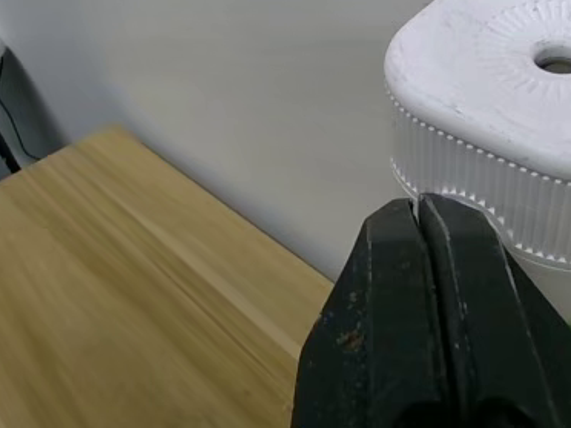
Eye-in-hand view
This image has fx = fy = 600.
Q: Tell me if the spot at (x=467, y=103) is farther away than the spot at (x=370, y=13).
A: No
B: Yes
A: A: No
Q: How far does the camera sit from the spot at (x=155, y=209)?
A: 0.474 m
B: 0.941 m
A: A: 0.474 m
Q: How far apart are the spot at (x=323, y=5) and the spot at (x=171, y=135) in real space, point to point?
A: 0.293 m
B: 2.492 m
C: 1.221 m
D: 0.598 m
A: A: 0.293 m
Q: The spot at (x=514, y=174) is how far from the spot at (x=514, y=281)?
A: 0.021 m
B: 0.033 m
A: A: 0.021 m
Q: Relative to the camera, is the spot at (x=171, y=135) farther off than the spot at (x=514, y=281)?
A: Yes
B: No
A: A: Yes
